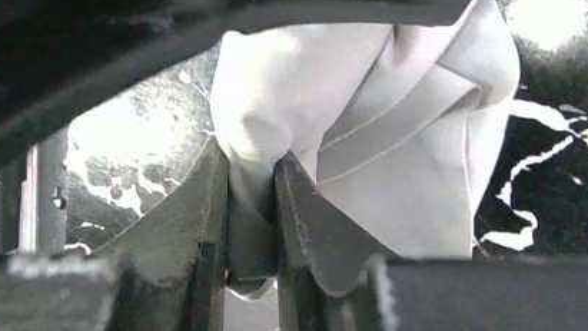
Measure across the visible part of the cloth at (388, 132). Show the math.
Real size ~ 6.5 cm
Edges: (225, 152), (506, 118)
Size in the image = sqrt((506 - 225)**2 + (152 - 118)**2) = 283 px
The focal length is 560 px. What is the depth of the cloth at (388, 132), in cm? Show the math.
Depth = focal length * real size / size in the image = 560 * 6.5 / 283 = 12.9 cm
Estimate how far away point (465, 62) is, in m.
0.131
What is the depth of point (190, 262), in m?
0.079
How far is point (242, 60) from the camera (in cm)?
14.1
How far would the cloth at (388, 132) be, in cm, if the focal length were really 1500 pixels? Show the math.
Depth = focal length * real size / size in the image = 1500 * 6.5 / 283 = 34.5 cm
